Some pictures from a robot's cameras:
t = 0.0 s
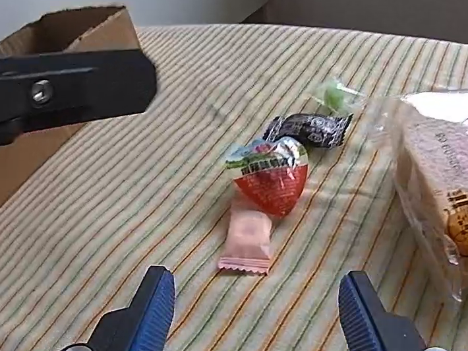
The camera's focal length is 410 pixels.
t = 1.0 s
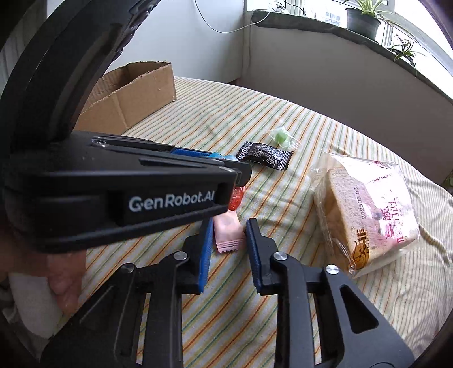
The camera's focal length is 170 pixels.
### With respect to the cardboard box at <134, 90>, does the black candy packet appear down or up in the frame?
Down

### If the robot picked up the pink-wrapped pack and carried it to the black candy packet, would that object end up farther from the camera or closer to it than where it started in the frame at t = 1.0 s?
Farther

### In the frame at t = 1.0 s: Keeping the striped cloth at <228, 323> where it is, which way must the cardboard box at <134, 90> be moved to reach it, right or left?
Right

